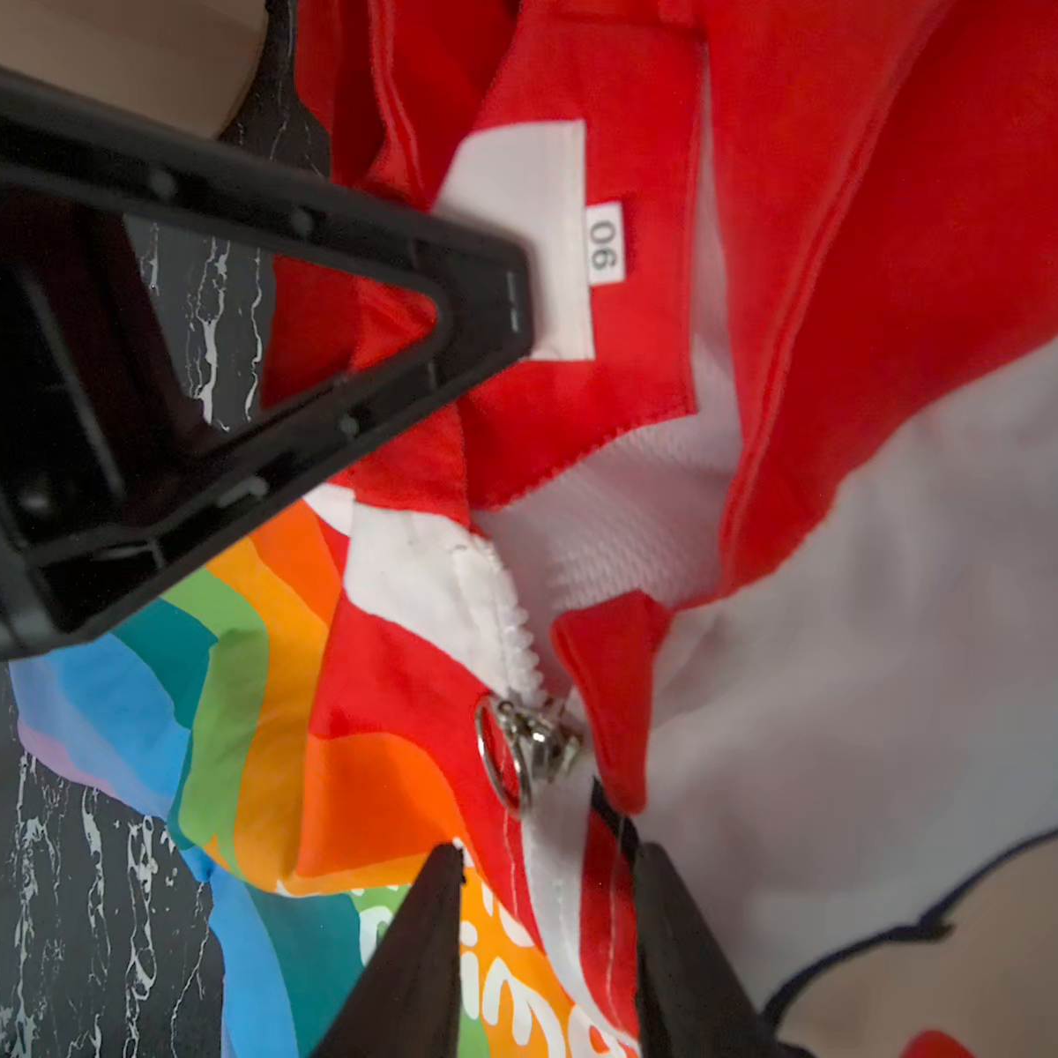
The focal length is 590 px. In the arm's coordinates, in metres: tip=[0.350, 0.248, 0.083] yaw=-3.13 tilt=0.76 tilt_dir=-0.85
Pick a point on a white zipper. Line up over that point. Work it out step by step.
White zipper: at (554, 879)
Spot straight below the gripper: (566, 863)
Gap right in the picture ≈ -0.003 m
Gap up in the picture ≈ -0.003 m
Picture right, in the arm's axes = (cos(yaw), sin(yaw)) = (cos(-3.13), sin(-3.13)) = (-1.000, -0.012)
Picture up, in the arm's axes = (-sin(yaw), cos(yaw)) = (0.012, -1.000)
Move = gap right · picture right + gap up · picture up = -0.003 · (-1.000, -0.012) + (-0.003) · (0.012, -1.000) = (0.003, 0.003) m
New position = tip + move = (0.350, 0.248) + (0.003, 0.003) = (0.353, 0.251) m
Distance to move = √(0.003² + 0.003²) = 0.004 m
Lined up before moving (within 0.02 m)? 0.004 < 0.02, so yes
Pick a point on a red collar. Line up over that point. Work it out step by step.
Red collar: at (605, 391)
Spot straight below the gripper: (566, 863)
Gap right in the picture ≈ 0.010 m
Gap up in the picture ≈ 0.072 m
Picture right, in the arm's axes = (cos(yaw), sin(yaw)) = (cos(-3.13), sin(-3.13)) = (-1.000, -0.012)
Picture up, in the arm's axes = (-sin(yaw), cos(yaw)) = (0.012, -1.000)
Move = gap right · picture right + gap up · picture up = 0.010 · (-1.000, -0.012) + 0.072 · (0.012, -1.000) = (-0.009, -0.072) m
New position = tip + move = (0.350, 0.248) + (-0.009, -0.072) = (0.341, 0.176) m
Distance to move = √((-0.009)² + (-0.072)²) = 0.073 m
Lined up before moving (within 0.02 m)? 0.073 ≥ 0.02, so no
